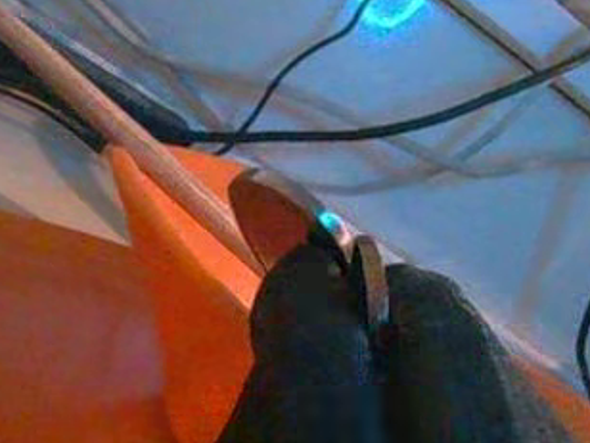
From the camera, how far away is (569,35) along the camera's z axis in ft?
1.668

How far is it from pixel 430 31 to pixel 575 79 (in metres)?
0.104

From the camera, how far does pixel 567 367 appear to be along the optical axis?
605mm

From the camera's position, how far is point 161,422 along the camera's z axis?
0.209 m

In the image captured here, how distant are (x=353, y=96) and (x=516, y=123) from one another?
120mm

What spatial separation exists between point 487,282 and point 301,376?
0.535 metres

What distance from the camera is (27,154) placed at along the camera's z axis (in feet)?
1.196

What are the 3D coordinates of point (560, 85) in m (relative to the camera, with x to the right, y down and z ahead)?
(0.185, -0.094, 0.535)

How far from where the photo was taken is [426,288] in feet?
0.286

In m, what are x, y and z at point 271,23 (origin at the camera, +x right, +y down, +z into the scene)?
(-0.015, -0.129, 0.513)

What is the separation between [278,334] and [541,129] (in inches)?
20.21

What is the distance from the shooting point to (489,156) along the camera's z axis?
557mm

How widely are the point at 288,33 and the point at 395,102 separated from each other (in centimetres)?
8.8

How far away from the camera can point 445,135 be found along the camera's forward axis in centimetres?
54.7

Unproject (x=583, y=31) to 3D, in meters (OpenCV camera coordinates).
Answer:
(0.190, -0.124, 0.507)

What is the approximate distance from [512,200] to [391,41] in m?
0.148

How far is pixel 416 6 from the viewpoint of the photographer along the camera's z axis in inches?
20.32

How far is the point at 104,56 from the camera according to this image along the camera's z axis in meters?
0.507

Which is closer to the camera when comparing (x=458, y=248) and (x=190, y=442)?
(x=190, y=442)
